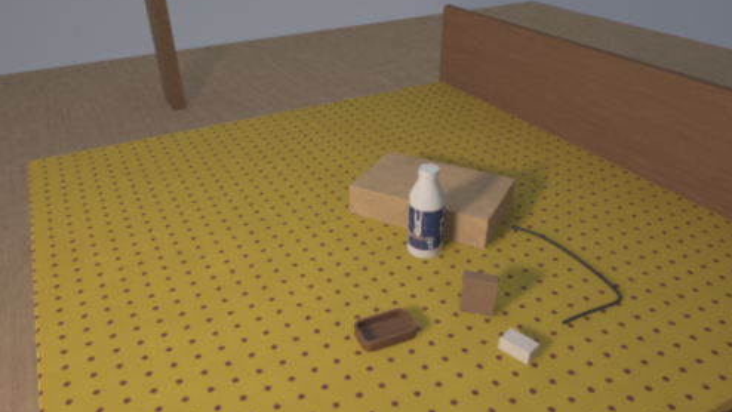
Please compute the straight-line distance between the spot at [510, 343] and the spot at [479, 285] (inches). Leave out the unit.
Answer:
3.4
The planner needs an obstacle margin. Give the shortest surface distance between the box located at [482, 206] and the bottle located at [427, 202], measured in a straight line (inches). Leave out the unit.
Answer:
0.5
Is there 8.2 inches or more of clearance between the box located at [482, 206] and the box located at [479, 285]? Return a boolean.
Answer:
false
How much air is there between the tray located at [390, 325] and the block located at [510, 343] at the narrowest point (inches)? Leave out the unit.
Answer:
4.2
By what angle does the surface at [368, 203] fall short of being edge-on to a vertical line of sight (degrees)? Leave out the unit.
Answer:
0
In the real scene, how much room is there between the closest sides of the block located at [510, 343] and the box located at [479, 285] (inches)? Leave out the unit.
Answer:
1.7
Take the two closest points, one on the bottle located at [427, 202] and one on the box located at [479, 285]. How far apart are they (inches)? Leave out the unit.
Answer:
4.5
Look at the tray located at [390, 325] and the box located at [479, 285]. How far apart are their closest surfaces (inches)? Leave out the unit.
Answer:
2.9
